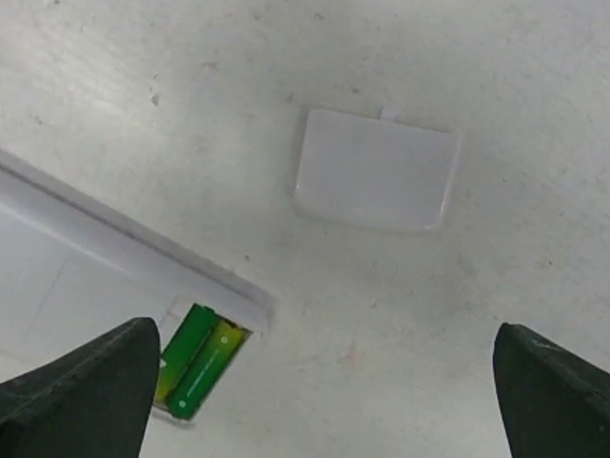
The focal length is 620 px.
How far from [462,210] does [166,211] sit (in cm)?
9.7

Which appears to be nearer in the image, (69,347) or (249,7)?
(249,7)

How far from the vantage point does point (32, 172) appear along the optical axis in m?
0.196

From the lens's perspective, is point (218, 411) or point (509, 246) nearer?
point (509, 246)

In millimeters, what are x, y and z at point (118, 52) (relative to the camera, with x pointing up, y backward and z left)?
(51, -182, 54)

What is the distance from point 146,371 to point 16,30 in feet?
0.351

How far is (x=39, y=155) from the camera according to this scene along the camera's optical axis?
194mm

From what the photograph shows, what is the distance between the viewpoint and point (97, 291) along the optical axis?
212mm

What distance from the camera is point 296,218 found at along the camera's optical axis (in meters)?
0.203

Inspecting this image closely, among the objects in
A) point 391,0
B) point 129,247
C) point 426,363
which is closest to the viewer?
point 391,0

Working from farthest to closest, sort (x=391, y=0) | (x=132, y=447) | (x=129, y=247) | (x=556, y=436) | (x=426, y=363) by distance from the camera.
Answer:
1. (x=426, y=363)
2. (x=129, y=247)
3. (x=391, y=0)
4. (x=132, y=447)
5. (x=556, y=436)

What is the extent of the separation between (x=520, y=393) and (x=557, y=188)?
0.320ft

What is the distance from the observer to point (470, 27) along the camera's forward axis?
0.181 metres

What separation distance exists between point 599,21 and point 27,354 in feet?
0.717

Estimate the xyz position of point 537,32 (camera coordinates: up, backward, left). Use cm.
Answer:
(5.8, -18.1, -6.9)

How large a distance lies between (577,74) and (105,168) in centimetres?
14.9

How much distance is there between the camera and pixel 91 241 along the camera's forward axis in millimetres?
205

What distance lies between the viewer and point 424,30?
0.181 m

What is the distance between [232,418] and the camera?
9.24 inches

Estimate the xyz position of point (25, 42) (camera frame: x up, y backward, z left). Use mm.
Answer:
(53, -181, 79)

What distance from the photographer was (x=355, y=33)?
18.1cm

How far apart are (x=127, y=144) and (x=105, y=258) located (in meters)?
0.040

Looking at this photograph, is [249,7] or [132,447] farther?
[249,7]
